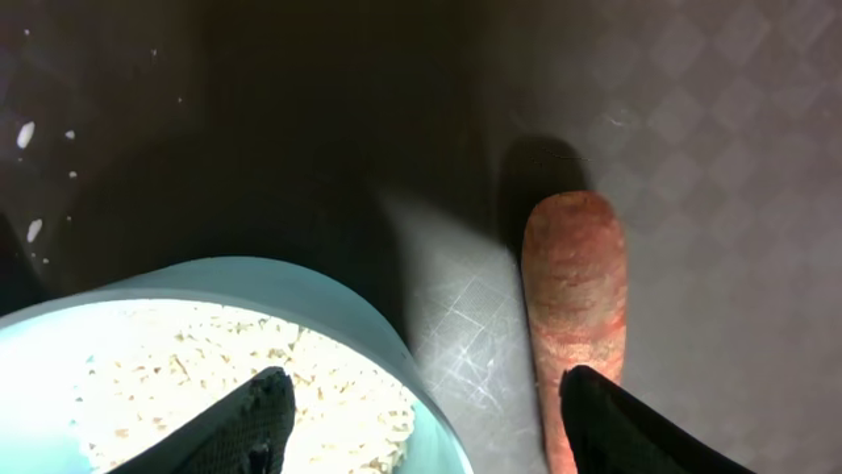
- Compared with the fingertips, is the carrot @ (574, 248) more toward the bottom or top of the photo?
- The carrot @ (574, 248) is nearer the top of the photo than the fingertips.
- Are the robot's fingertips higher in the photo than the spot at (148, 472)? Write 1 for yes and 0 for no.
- 1.
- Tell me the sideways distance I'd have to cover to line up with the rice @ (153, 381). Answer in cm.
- 7.7 centimeters left, roughly.
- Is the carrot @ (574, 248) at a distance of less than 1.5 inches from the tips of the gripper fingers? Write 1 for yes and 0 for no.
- 0
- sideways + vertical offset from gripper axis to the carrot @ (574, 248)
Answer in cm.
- Go 3.6 centimeters right and 2.5 centimeters up.
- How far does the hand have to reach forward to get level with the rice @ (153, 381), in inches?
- Approx. 0.8 inches.
